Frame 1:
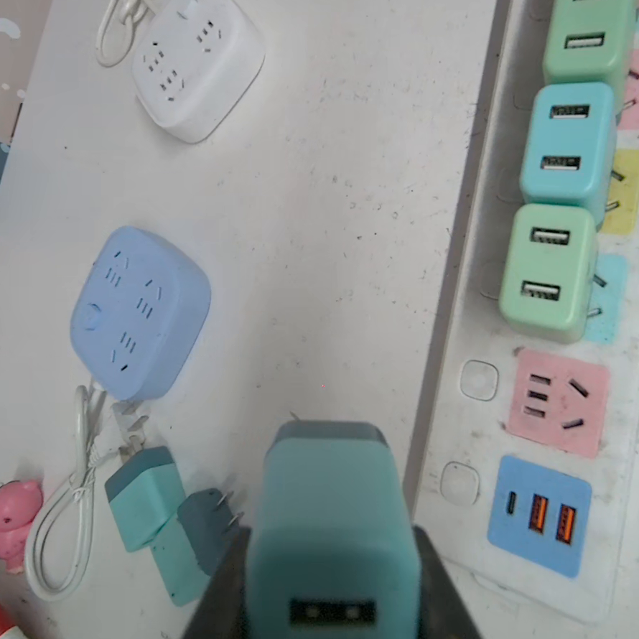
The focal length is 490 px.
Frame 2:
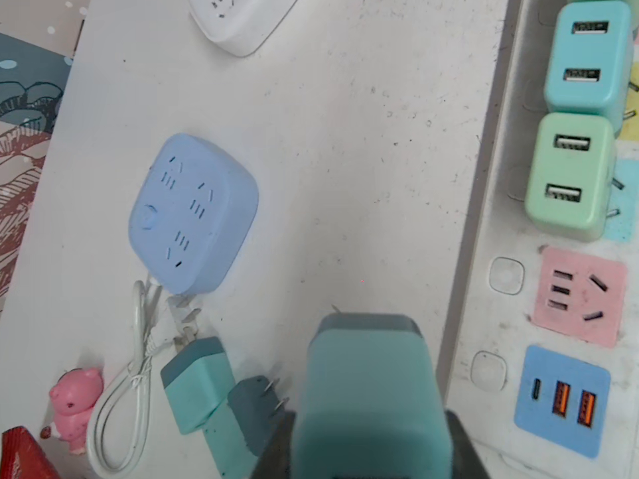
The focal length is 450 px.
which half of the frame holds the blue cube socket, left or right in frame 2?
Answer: right
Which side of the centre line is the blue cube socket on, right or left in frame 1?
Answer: right
